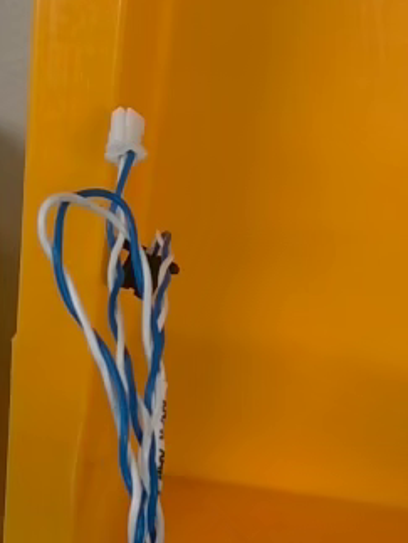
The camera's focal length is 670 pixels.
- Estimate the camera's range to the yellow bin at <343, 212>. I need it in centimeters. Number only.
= 19
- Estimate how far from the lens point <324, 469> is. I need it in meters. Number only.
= 0.21
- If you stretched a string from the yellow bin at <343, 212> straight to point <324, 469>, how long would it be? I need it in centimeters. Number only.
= 8
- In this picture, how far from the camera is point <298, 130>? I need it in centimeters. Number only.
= 18
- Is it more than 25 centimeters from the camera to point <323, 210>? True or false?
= false
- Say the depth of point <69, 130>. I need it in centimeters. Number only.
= 12
